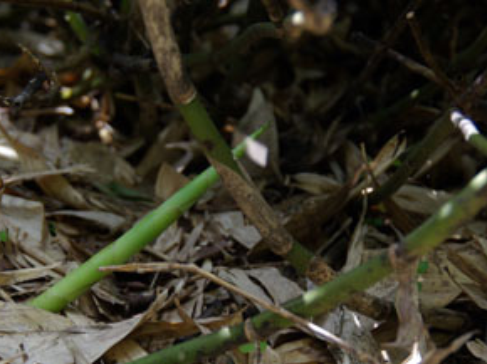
1. Is it the surface at (251, 361) or the surface at (39, 247) that's closer to the camera?
The surface at (251, 361).
2. Please estimate how far the surface at (88, 29) lies from the young bamboo stalk at pixel (130, 240). Measure in cm.
33.8 cm.
3. How far is the surface at (88, 29) from me, looking through this camera in cm?
116.6 cm.
4. Give me the range from the camera to the young bamboo stalk at pixel (130, 240). Measure in cm.
91.0 cm.
5. Between the surface at (251, 361) and the surface at (355, 312), how far is it in cm?
11.2 cm.
6. Please tell me the depth of the surface at (355, 312) as seen from the camera. Measure in cm.
92.6 cm.
